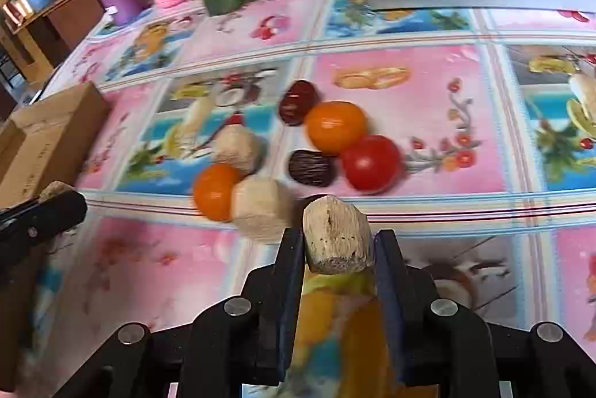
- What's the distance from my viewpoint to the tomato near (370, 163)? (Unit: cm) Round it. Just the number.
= 17
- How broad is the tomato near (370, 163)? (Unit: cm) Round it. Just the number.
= 3
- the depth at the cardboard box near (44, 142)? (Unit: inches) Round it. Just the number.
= 12
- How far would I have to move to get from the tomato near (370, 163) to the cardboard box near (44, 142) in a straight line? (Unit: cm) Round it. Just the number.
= 38
